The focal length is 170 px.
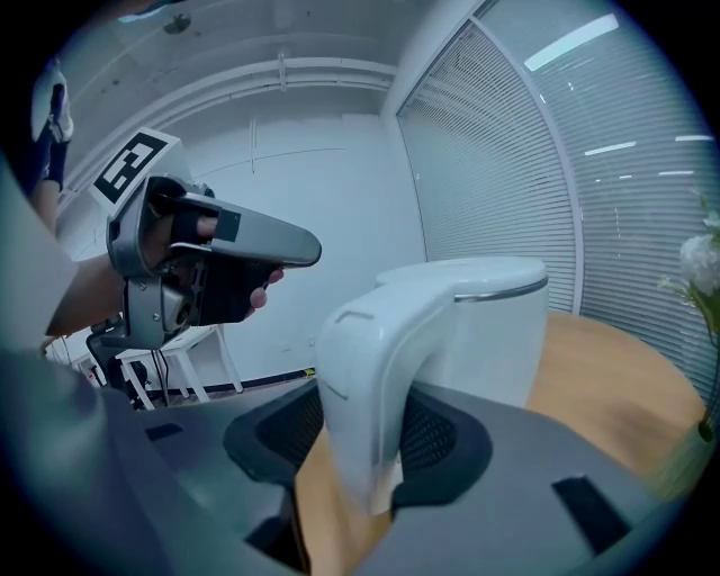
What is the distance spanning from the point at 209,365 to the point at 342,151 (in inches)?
97.18

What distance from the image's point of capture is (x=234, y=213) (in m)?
0.084

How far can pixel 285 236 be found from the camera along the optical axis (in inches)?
4.16

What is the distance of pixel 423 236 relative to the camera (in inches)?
52.86

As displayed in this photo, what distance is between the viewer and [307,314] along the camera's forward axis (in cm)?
142.9

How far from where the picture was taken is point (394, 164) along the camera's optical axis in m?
1.438

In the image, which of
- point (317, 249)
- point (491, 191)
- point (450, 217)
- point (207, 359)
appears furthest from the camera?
point (207, 359)

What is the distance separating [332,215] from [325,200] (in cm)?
14.8

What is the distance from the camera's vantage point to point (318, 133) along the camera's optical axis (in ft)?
4.186

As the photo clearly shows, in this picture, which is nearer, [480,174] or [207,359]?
[480,174]

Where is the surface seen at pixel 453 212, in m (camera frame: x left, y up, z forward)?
(-0.616, 0.511, 0.978)

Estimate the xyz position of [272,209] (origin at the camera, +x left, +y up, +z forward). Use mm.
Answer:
(754, 689, 1292)

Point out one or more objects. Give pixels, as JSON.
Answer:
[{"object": "handle", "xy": [361, 383]}]

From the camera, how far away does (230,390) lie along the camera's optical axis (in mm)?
1369

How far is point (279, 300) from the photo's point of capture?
54.00 inches

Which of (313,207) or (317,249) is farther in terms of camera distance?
(313,207)

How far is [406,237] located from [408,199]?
0.347 m

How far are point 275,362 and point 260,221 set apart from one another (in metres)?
1.691
